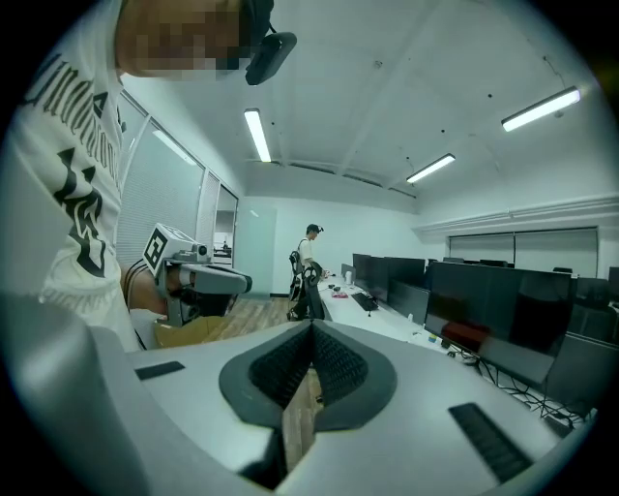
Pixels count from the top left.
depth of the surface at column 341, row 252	3.55 m.
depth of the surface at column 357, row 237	3.61 m.
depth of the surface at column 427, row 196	3.53 m.
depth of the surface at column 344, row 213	3.63 m.
